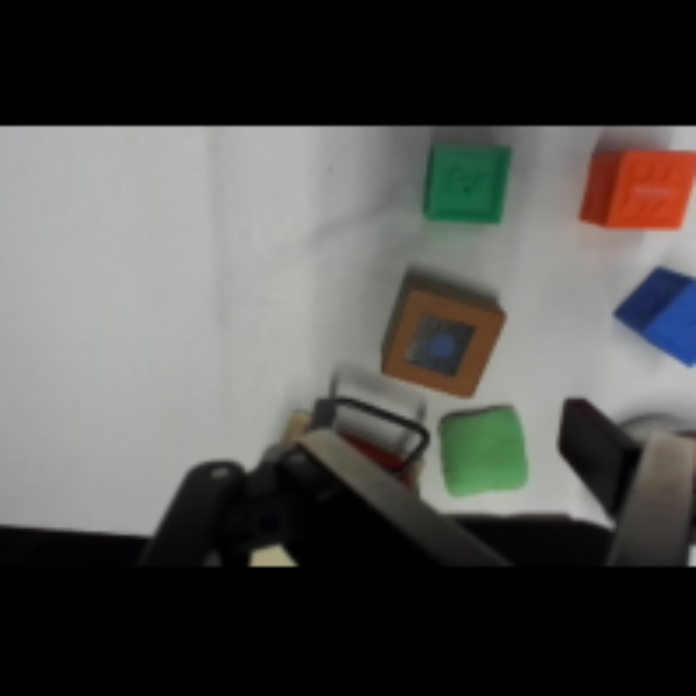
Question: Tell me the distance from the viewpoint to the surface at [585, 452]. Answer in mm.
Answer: The surface at [585, 452] sits about 130 millimeters away.

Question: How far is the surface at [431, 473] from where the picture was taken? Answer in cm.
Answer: Around 46.8 centimeters.

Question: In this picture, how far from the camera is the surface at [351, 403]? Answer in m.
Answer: Close to 0.409 meters.

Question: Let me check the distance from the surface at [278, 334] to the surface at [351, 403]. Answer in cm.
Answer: roughly 10.2 centimeters

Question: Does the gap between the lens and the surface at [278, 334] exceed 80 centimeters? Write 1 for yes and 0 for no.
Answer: 0

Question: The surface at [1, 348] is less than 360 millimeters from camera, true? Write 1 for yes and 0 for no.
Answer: 0

